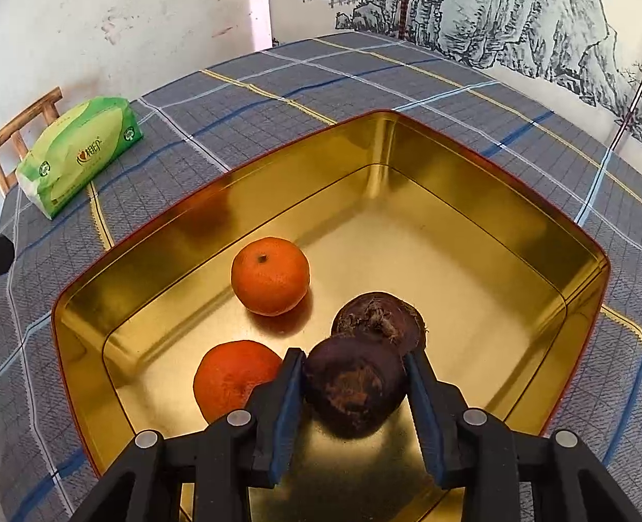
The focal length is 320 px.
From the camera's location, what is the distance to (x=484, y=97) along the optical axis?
336 millimetres

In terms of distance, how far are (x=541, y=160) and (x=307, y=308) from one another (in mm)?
273

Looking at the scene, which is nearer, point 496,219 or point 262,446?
point 262,446

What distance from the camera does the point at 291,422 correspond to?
86mm

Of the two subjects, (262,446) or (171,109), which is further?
(171,109)

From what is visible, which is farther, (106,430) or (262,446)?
(106,430)

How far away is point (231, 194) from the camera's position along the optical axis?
0.164 meters

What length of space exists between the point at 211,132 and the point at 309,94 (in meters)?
0.118

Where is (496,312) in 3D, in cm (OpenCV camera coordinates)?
(9.7, 2.8, 15.6)

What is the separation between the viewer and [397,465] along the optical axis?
0.114m

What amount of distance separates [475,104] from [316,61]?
235 millimetres

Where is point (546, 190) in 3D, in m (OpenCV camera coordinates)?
(0.195, -0.065, 0.221)

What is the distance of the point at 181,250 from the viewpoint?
0.163m

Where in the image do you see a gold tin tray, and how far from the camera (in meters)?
[536,214], 0.149 meters

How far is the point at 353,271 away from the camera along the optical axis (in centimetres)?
17.6

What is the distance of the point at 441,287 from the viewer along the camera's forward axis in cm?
16.7

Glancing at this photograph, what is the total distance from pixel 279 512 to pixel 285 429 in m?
0.065

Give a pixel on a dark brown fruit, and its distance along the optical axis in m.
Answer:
[381,320], 0.126 m

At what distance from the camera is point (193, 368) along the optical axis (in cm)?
14.5
